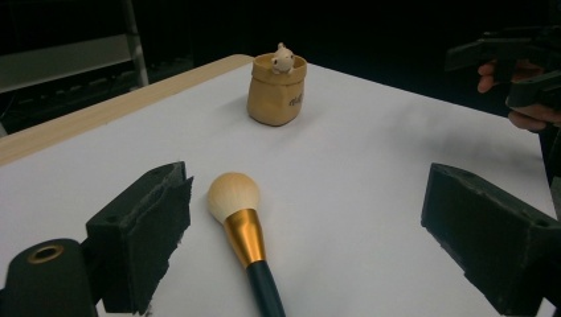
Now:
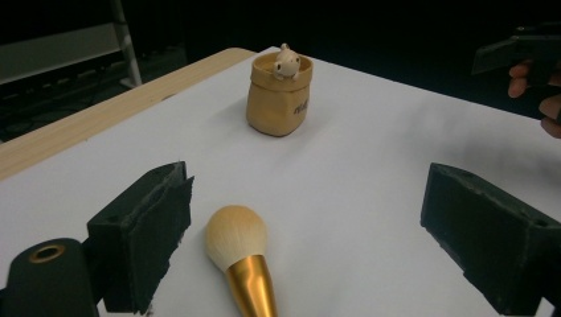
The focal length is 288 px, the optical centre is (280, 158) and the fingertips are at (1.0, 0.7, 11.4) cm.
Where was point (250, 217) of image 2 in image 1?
[246, 180]
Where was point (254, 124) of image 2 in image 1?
[254, 115]
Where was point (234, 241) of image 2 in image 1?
[232, 196]
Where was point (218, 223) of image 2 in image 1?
[219, 184]
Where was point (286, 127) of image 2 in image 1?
[282, 117]
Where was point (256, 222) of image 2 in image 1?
[250, 184]
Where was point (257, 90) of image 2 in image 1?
[257, 84]
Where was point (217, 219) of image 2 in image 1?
[218, 181]
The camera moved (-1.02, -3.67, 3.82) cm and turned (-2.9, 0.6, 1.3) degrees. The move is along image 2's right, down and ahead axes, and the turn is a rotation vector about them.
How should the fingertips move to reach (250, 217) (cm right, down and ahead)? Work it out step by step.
Match in image 1: (246, 180)
Lens distortion: small
With the camera's turn undone = (246, 180) rotated by (2.9, -0.6, -1.3) degrees = (243, 166)
Disparity in y = 166 - 217 = -51 px
Pixels from centre = 166 - 158 = 8 px
Depth = (focal length * move down - pixels from centre * move ahead) / disparity = (288 * (-3.67) - 8 * 3.82) / (-51) = (-1056.96 - 30.56) / (-51) = -1087.52 / (-51) = 21.3 cm
Right of the camera = (x - centre x) * depth / focal length = (250 - 280) * 21.3 / 288 = -2.2 cm
Down from the camera = (y - centre y) * depth / focal length = (217 - 158) * 21.3 / 288 = 4.4 cm
From the fingertips = (right, down, depth) - fingertips = (-2.2, 4.4, 21.3) - (1.0, 0.7, 11.4) = (-3.2, 3.7, 9.9) cm
Would closing now pinch that exact spot? no
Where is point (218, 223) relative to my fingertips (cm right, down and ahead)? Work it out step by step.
Match in image 1: (219, 184)
Lens distortion: small
With the camera's turn undone = (219, 184) rotated by (2.9, -0.6, -1.3) degrees = (216, 171)
Disparity in y = 171 - 223 = -52 px
Pixels from centre = 171 - 158 = 13 px
Depth = (focal length * move down - pixels from centre * move ahead) / disparity = (288 * (-3.67) - 13 * 3.82) / (-52) = (-1056.96 - 49.66) / (-52) = -1106.62 / (-52) = 21.3 cm
Right of the camera = (x - centre x) * depth / focal length = (218 - 280) * 21.3 / 288 = -4.6 cm
Down from the camera = (y - centre y) * depth / focal length = (223 - 158) * 21.3 / 288 = 4.8 cm
From the fingertips = (right, down, depth) - fingertips = (-4.6, 4.8, 21.3) - (1.0, 0.7, 11.4) = (-5.6, 4.1, 9.9) cm
Would closing now pinch that exact spot? no
